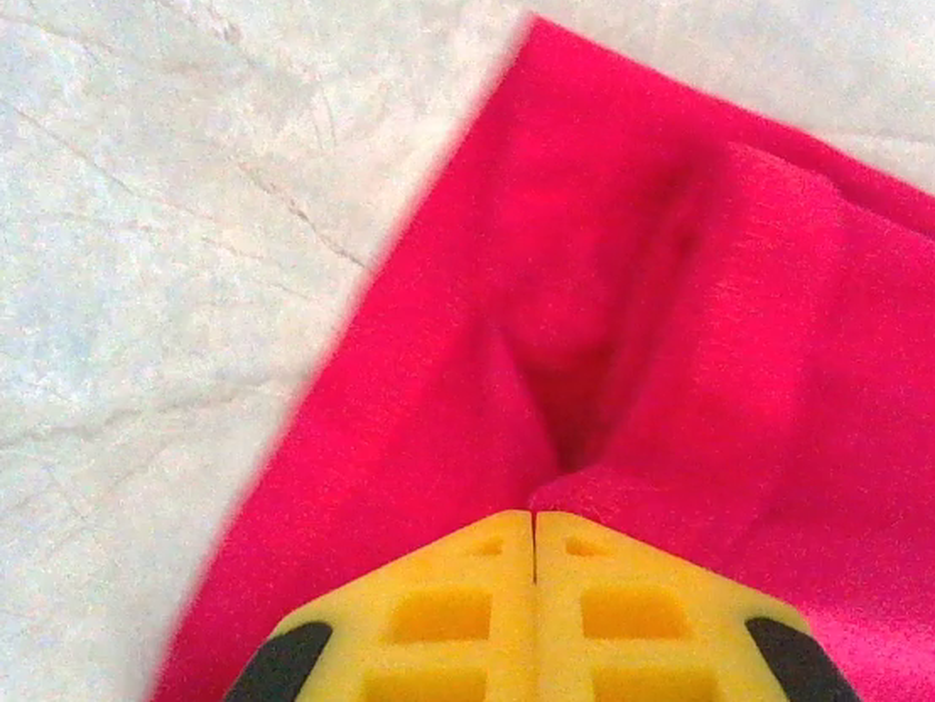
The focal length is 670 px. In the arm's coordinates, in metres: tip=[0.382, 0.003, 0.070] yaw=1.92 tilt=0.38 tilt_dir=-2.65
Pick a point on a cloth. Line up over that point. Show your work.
Cloth: pixel (653, 318)
Spot straight below the gripper: (546, 451)
Gap right in the picture ~ 0.022 m
Gap up in the picture ~ 0.028 m
Picture right, in the arm's axes = (cos(yaw), sin(yaw)) = (cos(1.92), sin(1.92)) = (-0.342, 0.940)
Picture up, in the arm's axes = (-sin(yaw), cos(yaw)) = (-0.940, -0.342)
Move = gap right * picture right + gap up * picture up = 0.022 * (-0.342, 0.940) + 0.028 * (-0.940, -0.342) = (-0.034, 0.011) m
Target = tip + move = (0.382, 0.003) + (-0.034, 0.011) = (0.348, 0.014) m
Distance to move = sqrt((-0.034)**2 + 0.011**2) = 0.036 m
Lined up before moving (within 0.02 m)? 0.036 >= 0.02, so no
